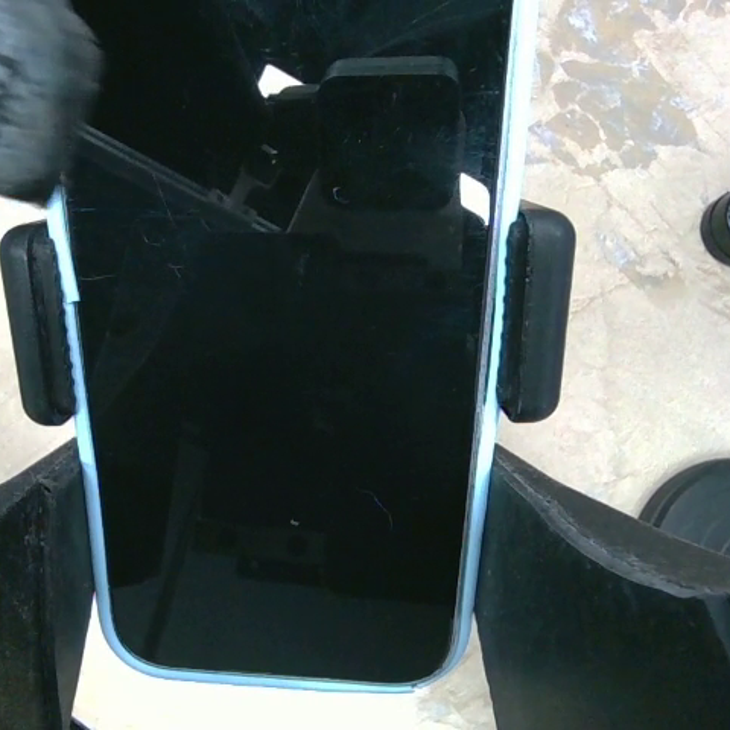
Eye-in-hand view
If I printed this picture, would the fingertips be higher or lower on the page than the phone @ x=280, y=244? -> lower
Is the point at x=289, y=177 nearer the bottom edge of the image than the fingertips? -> no
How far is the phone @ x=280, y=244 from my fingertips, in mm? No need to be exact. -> 54 millimeters
